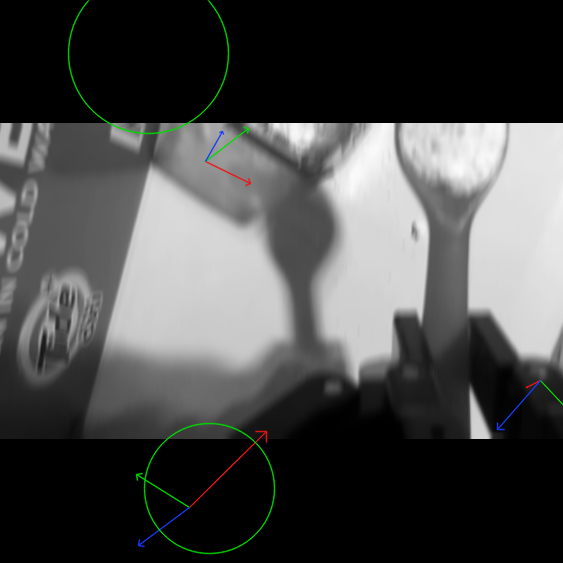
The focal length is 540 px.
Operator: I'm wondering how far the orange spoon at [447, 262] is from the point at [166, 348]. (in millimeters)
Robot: About 163 millimetres apart.
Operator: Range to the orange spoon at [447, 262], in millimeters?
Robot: Close to 154 millimetres.
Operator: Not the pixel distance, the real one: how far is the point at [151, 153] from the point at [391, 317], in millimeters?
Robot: I get 135 millimetres.
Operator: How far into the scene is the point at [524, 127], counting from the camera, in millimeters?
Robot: It's roughly 240 millimetres from the lens.
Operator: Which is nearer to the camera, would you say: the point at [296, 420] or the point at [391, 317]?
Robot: Should be the point at [296, 420].
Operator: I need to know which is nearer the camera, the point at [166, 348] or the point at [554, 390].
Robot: The point at [554, 390], it seems.
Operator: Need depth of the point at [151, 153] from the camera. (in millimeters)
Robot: About 262 millimetres from the camera.
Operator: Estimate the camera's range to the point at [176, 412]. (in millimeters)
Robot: The depth is 277 millimetres.
